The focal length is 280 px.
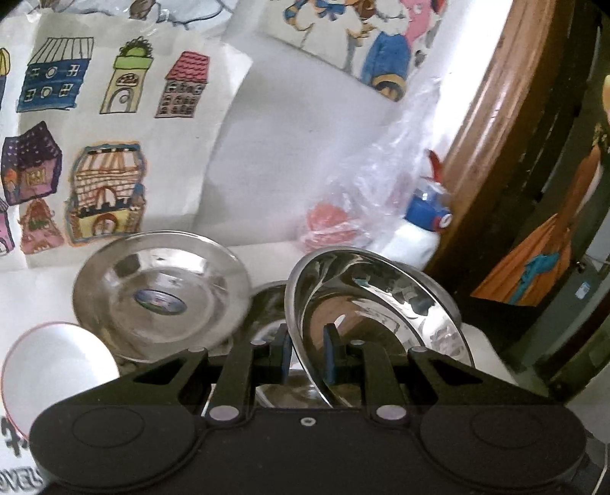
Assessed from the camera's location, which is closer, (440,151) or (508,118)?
(508,118)

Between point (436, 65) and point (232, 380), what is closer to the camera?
point (232, 380)

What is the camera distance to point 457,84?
14.10 inches

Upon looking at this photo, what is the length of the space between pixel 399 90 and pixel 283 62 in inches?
7.83

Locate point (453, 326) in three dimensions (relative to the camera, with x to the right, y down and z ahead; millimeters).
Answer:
(112, 49, 194)

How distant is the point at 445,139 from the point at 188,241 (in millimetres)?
411

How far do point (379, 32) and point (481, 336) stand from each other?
1.471 ft

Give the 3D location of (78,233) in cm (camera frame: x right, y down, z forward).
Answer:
(-21.4, -2.7, 20.2)

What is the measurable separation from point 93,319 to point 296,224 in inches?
11.07

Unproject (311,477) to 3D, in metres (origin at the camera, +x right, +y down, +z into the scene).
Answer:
(0.001, 0.039, 0.040)

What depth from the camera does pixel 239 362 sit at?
0.086m

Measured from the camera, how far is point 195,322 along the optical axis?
22.6 centimetres

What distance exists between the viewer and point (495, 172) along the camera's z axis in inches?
15.04

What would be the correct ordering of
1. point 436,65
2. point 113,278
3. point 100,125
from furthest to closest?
1. point 436,65
2. point 113,278
3. point 100,125

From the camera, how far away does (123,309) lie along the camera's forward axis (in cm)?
20.5

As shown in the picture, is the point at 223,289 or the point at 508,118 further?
the point at 508,118

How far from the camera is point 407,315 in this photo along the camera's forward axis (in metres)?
0.213

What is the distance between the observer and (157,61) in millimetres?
160

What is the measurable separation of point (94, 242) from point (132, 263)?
0.046m

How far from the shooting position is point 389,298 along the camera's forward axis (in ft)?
0.718

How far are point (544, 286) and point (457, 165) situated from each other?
87.3 cm

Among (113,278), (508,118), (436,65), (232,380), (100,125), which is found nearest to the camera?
(232,380)

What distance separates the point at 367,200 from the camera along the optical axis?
12.58 inches
